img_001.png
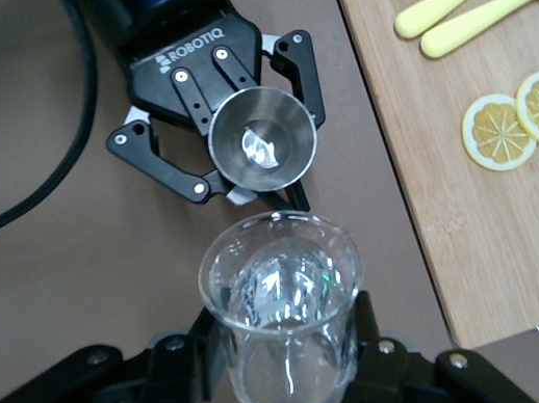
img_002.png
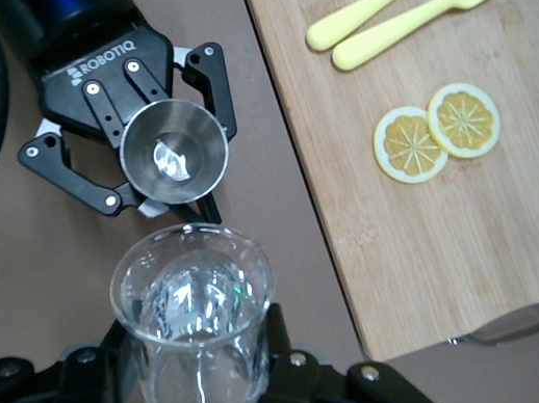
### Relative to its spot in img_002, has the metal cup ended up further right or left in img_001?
right

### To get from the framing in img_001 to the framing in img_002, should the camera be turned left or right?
right

